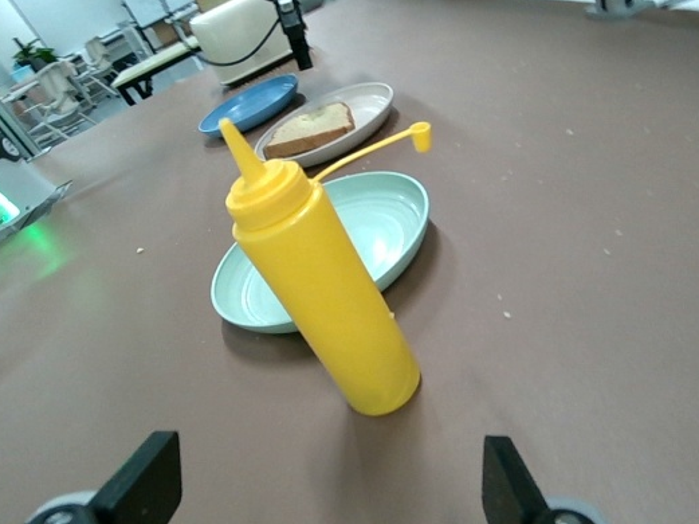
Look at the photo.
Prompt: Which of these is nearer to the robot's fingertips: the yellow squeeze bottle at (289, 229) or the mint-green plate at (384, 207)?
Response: the yellow squeeze bottle

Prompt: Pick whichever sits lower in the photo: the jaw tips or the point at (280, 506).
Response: the point at (280, 506)

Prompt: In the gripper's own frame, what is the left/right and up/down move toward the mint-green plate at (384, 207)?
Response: right: 2.6 cm, up: 6.9 cm

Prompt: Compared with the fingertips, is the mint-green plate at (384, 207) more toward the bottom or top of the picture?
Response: top

